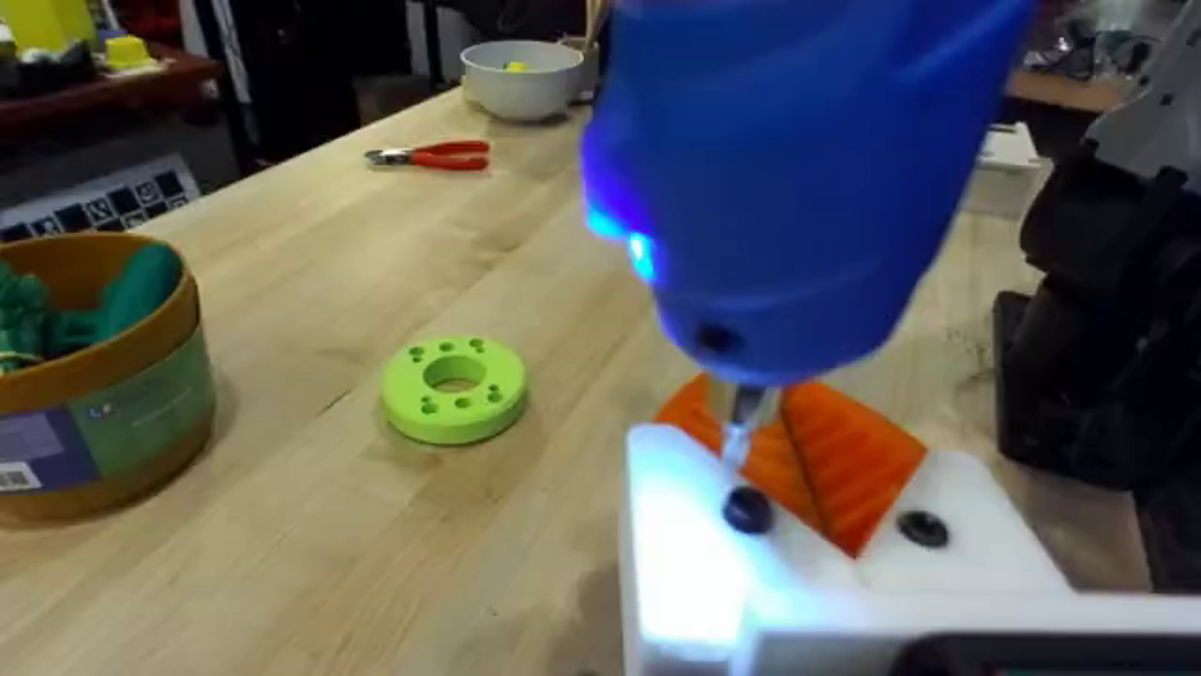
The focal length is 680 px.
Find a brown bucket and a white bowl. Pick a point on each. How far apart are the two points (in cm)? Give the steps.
Brown bucket: pixel (94, 406), depth: about 31.4 cm
White bowl: pixel (522, 76), depth: about 79.5 cm
Gap in the image plane: about 37.1 cm
Depth gap = 79.5 - 31.4 = 48.1 cm
Straight-line distance = sqrt(gap in the image plane^2 + depth gap^2) = sqrt(37.1^2 + 48.1^2) = 60.7 cm
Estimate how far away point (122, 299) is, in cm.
34.0
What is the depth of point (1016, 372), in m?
0.454
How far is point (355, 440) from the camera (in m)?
0.401
